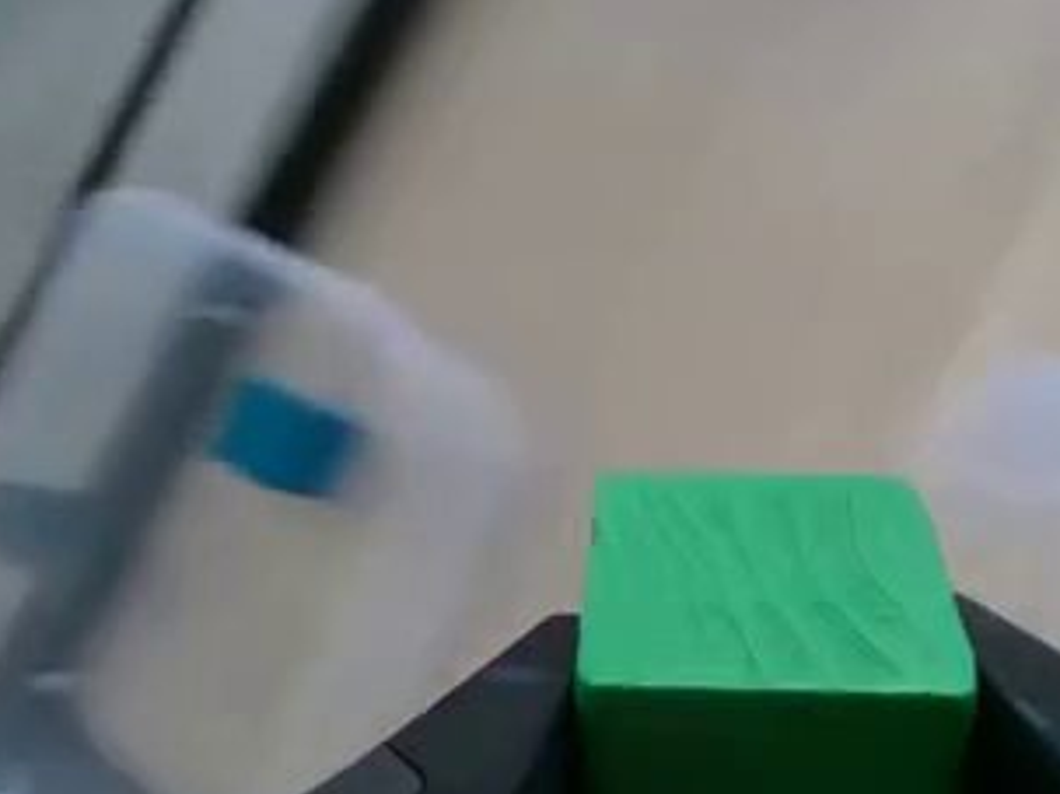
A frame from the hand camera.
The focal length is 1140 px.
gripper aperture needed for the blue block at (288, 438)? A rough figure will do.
4 cm
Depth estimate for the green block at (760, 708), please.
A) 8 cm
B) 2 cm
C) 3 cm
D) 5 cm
A
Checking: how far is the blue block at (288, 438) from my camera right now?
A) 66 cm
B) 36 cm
B
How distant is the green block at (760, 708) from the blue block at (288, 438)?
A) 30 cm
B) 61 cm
A
